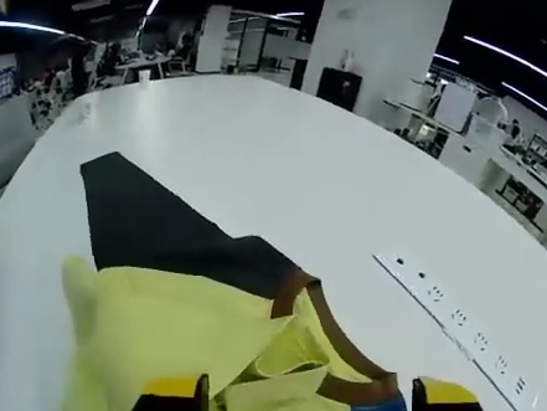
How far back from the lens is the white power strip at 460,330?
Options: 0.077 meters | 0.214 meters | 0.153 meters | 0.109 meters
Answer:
0.214 meters
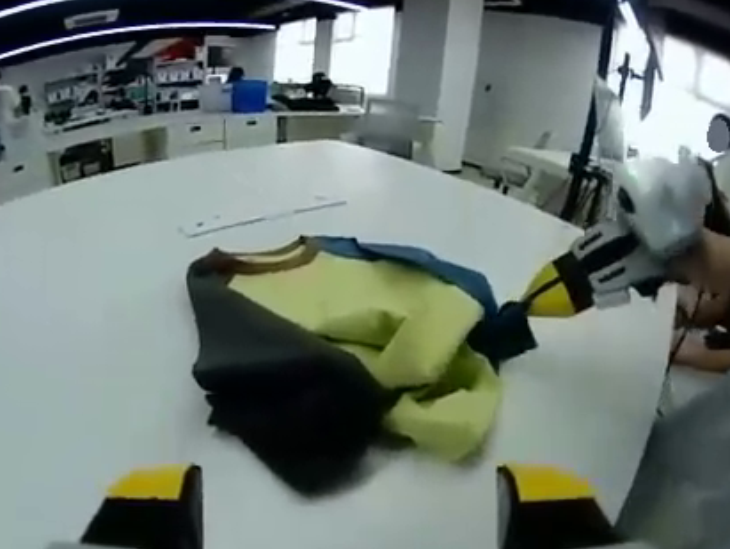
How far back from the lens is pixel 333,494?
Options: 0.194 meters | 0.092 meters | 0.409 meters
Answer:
0.194 meters
